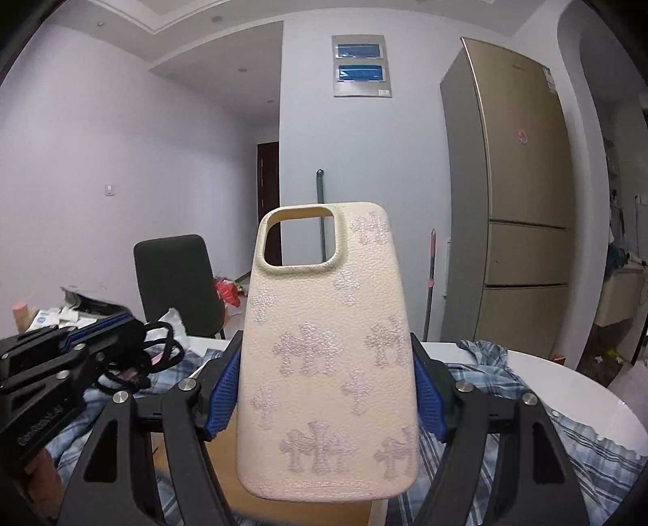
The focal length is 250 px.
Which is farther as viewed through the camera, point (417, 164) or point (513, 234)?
point (417, 164)

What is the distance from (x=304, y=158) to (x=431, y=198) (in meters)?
0.724

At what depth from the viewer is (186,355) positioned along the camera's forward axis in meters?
0.336

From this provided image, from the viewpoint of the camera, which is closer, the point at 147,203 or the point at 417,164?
the point at 417,164

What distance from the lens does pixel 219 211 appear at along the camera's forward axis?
2.880 m

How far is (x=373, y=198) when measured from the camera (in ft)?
4.144

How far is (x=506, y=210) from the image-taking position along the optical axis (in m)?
0.723

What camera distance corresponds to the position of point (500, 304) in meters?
0.805

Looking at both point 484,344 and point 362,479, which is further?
point 484,344

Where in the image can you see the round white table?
(567, 387)

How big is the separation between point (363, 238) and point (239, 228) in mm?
3584

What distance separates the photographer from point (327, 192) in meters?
1.292

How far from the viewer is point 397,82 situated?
107.5cm

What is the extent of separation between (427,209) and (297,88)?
102.4cm

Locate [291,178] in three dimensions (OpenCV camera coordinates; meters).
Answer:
(-0.174, -0.508, 1.300)

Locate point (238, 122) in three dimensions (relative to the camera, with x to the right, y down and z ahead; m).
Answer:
(-1.254, -2.187, 3.066)

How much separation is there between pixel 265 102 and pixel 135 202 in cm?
216.3

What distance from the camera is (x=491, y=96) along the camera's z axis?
24.20 inches
